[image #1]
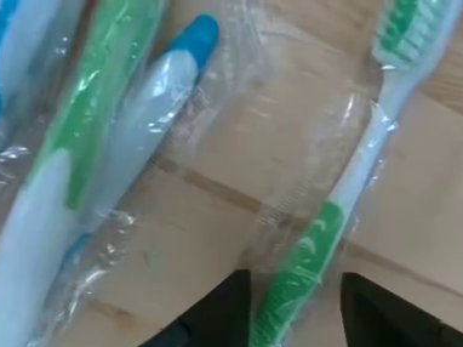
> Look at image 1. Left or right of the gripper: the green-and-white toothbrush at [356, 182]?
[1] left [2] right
[2]
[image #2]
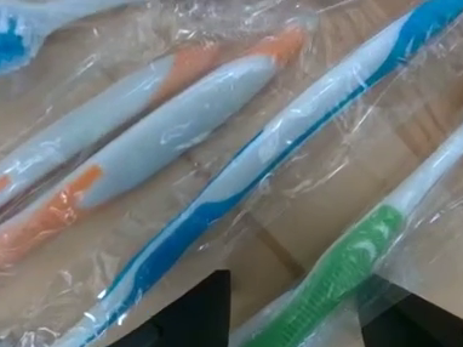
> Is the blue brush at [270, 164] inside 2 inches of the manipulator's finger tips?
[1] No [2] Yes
[2]
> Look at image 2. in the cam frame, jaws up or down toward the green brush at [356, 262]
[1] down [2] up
[2]
